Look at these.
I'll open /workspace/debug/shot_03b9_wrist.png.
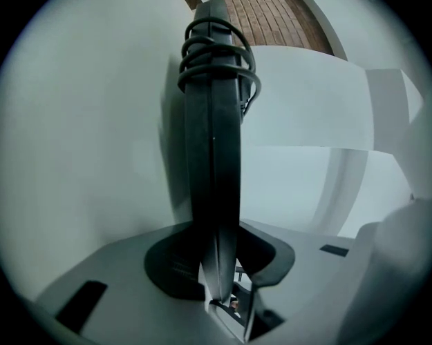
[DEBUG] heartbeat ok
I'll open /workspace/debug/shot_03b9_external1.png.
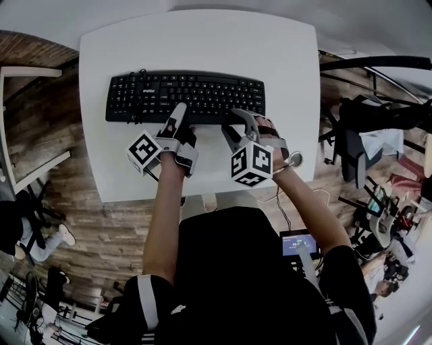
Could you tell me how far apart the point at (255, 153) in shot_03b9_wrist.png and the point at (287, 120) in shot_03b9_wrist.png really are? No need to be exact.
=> 17 cm
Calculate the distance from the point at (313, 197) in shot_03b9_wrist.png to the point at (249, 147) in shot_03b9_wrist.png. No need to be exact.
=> 50 cm
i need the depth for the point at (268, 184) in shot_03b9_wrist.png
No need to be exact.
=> 42 cm
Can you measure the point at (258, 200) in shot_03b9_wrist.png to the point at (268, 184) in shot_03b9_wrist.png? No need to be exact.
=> 11 cm
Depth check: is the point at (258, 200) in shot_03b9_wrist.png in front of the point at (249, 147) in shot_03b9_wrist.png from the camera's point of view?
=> No
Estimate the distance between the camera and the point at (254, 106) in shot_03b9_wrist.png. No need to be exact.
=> 31 cm
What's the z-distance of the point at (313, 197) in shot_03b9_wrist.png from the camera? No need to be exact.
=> 46 cm
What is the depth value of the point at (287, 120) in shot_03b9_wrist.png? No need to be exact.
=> 30 cm
